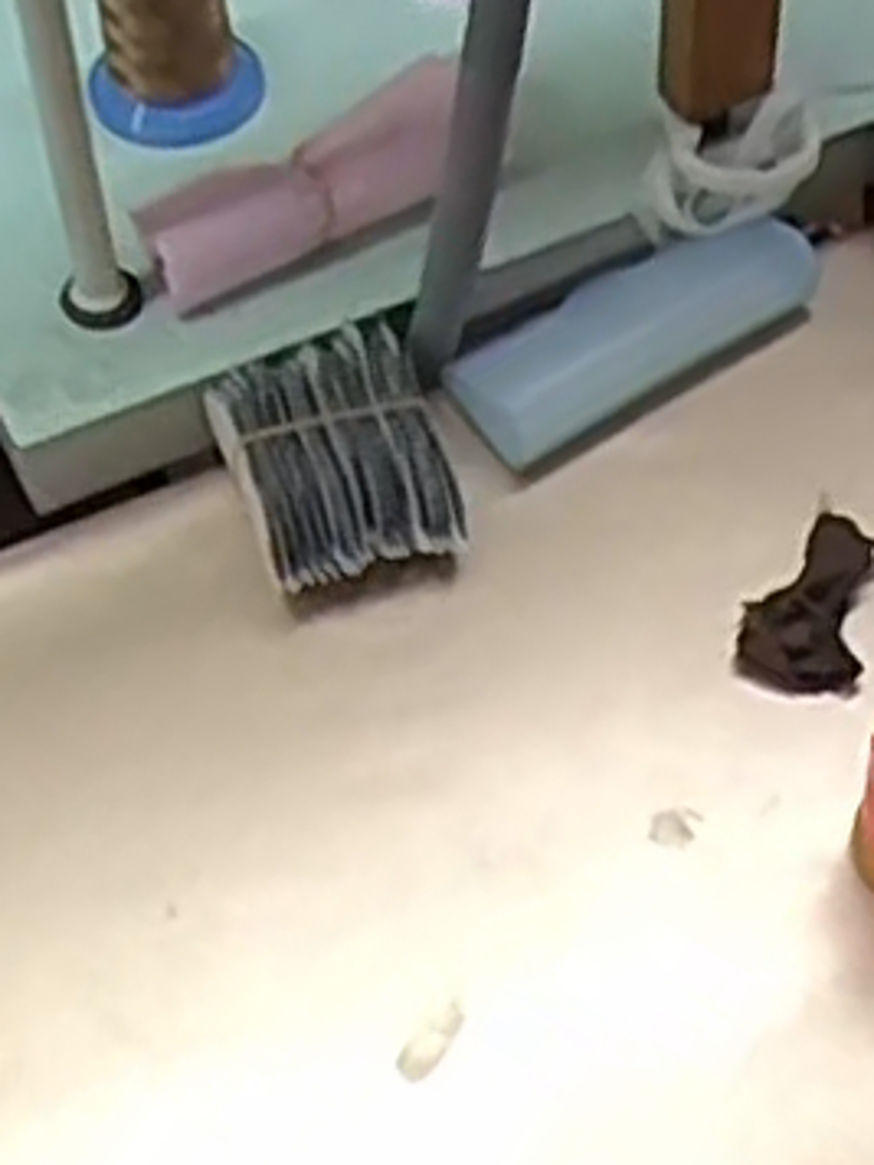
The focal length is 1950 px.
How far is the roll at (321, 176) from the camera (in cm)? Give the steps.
Opposite edges: (155, 270), (451, 114)
Real size ≈ 13.0 cm
Apparent size = √((451 − 155)² + (270 − 114)²) = 335 px
Depth = focal length × real size / apparent size = 1950 × 13.0 / 335 = 75.7 cm
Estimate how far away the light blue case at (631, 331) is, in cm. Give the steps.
Opposite edges: (476, 430), (806, 237)
Real size ≈ 15.0 cm
Apparent size = √((806 − 476)² + (430 − 237)²) = 382 px
Depth = focal length × real size / apparent size = 1950 × 15.0 / 382 = 76.6 cm
